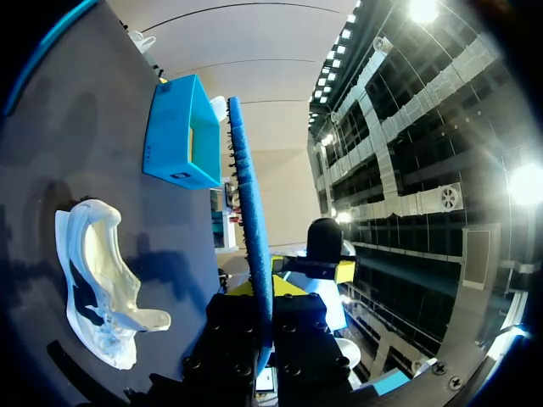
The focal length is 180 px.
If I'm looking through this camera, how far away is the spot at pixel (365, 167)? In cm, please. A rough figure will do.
534 cm
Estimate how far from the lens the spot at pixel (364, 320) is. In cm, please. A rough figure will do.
510 cm
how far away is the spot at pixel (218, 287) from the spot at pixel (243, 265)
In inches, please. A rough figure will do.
51 in
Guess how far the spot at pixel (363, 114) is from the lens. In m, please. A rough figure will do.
4.56 m
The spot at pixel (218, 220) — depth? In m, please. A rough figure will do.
1.87 m
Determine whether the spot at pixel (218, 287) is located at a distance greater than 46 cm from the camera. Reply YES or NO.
YES
